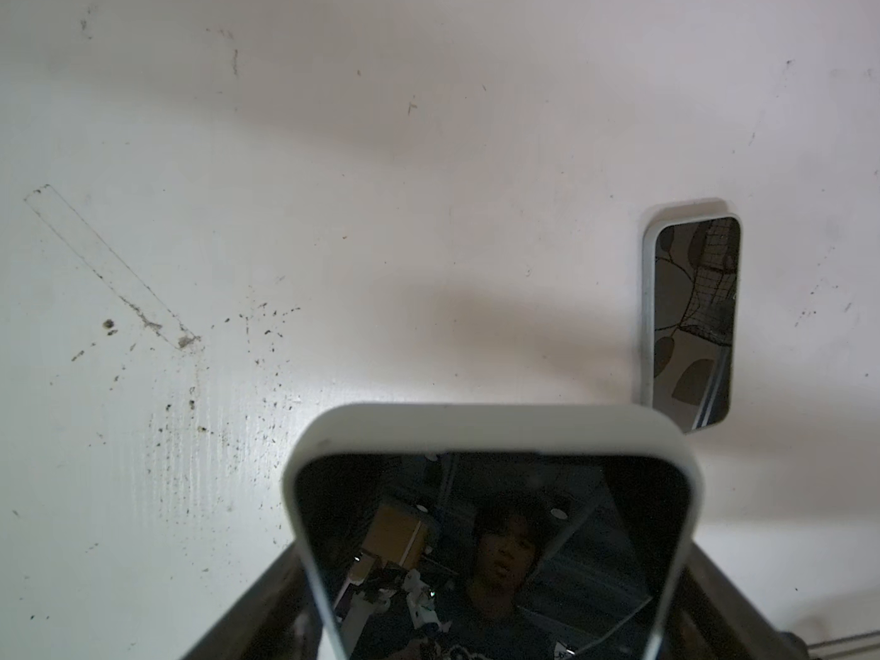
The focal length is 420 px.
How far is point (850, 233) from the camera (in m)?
0.335
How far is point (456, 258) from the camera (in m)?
0.244
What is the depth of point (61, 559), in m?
0.215
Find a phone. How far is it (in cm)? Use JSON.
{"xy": [693, 248], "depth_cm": 28.1}
